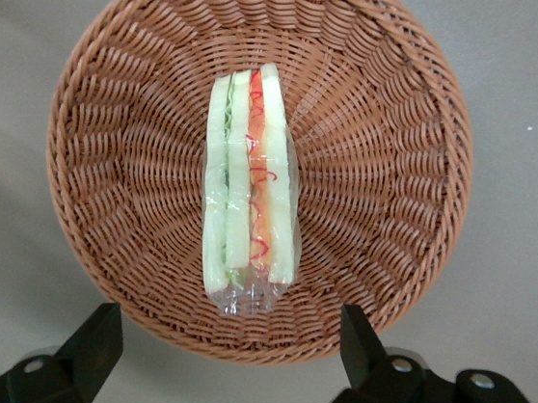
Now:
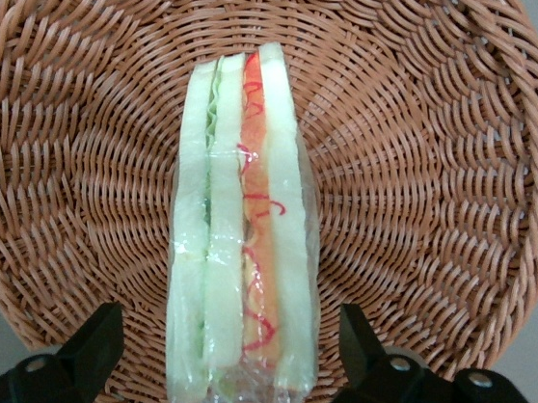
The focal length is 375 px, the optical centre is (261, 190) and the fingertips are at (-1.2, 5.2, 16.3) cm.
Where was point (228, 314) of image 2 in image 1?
[241, 238]
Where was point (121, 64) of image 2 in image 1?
[161, 76]
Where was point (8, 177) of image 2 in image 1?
[81, 159]
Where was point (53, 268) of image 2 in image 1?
[110, 226]
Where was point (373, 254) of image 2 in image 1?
[346, 216]
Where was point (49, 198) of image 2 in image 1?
[107, 174]
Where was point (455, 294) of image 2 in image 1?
[403, 244]
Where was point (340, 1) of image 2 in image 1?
[319, 32]
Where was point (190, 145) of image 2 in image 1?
[214, 135]
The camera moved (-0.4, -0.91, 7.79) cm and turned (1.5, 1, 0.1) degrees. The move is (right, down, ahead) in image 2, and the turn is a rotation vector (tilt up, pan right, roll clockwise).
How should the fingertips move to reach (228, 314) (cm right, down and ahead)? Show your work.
Same point in image 1: (241, 238)
Lens distortion: small
With the camera's turn undone = (241, 238) rotated by (-1.5, -1, -0.1) degrees = (234, 248)
Parallax in y = 248 − 314 = -66 px
Pixels from centre = 248 − 190 = 58 px
Depth = (focal length × move down − pixels from centre × move ahead) ÷ parallax = (375 × (-0.91) − 58 × 7.79) ÷ (-66) = (-341.25 − 451.82) ÷ (-66) = -793.07 ÷ (-66) = 12.0 cm
Right of the camera = (x − centre x) × depth ÷ focal length = (228 − 261) × 12.0 ÷ 375 = -1.1 cm
Down from the camera = (y − centre y) × depth ÷ focal length = (314 − 190) × 12.0 ÷ 375 = 4.0 cm
Offset = (right, down, depth) − fingertips = (-1.1, 4.0, 12.0) − (-1.2, 5.2, 16.3) = (0.1, -1.2, -4.3) cm
Between the fingers? no
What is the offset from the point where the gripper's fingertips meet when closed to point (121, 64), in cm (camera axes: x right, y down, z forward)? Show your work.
Same point in image 1: (161, 76)
Lens distortion: small
With the camera's turn undone = (161, 76) rotated by (-1.5, -1, -0.1) degrees = (155, 86)
Parallax in x = 155 − 121 = 34 px
Pixels from centre = 155 − 261 = -106 px
Depth = (focal length × move right − pixels from centre × move ahead) ÷ parallax = (375 × (-0.4) − (-106) × 7.79) ÷ 34 = (-150 − (-825.74)) ÷ 34 = 675.74 ÷ 34 = 19.9 cm
Right of the camera = (x − centre x) × depth ÷ focal length = (121 − 261) × 19.9 ÷ 375 = -7.4 cm
Down from the camera = (y − centre y) × depth ÷ focal length = (64 − 190) × 19.9 ÷ 375 = -6.7 cm
Offset = (right, down, depth) − fingertips = (-7.4, -6.7, 19.9) − (-1.2, 5.2, 16.3) = (-6.2, -11.9, 3.6) cm
Between the fingers? no
